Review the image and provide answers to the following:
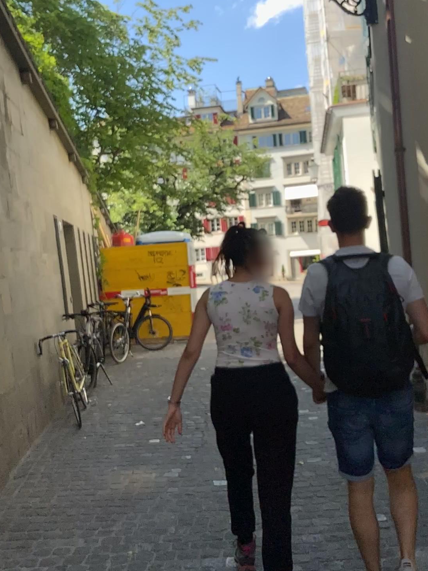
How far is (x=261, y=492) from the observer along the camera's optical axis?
2776 mm

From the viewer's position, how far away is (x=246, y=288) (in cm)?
281

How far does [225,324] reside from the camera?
9.10ft

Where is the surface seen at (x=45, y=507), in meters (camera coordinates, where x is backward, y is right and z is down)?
(-4.28, -1.09, 1.44)

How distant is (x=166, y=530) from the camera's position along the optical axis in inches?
147

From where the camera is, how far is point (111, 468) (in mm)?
5010

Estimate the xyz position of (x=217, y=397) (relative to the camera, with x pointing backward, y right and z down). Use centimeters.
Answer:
(-285, 2, 50)

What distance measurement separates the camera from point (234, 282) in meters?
2.84

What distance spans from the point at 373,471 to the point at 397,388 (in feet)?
1.83

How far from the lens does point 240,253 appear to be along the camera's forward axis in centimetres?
282

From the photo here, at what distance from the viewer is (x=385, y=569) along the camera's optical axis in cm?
274

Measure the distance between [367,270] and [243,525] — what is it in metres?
1.40

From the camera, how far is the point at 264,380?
2.78 m

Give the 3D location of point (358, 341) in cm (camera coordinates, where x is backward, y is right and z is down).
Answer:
(-237, 54, 21)
